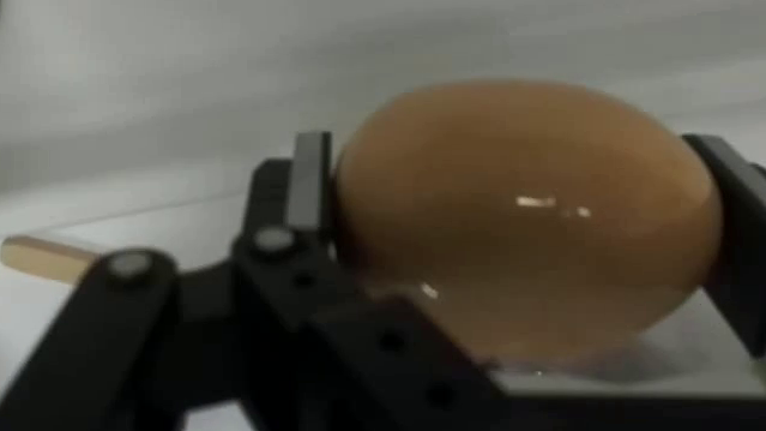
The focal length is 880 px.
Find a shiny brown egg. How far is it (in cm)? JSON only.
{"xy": [531, 204], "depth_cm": 13.5}
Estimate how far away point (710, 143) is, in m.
0.16
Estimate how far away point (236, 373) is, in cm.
11.6
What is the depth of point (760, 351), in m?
0.14
